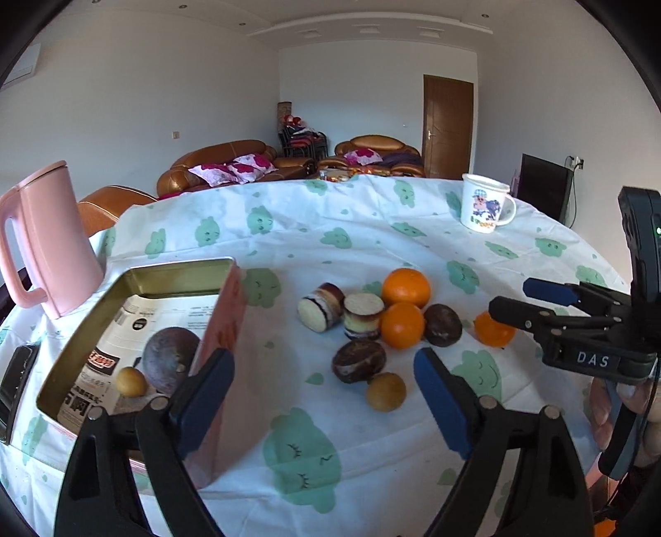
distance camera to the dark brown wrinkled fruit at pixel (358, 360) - 0.16 m
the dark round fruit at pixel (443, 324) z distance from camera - 0.19 m
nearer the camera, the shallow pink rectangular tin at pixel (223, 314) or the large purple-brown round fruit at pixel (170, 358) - the large purple-brown round fruit
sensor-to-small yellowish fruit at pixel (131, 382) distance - 0.14 m
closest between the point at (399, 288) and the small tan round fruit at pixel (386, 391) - the small tan round fruit at pixel (386, 391)
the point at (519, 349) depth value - 0.18 m
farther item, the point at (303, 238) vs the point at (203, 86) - the point at (203, 86)
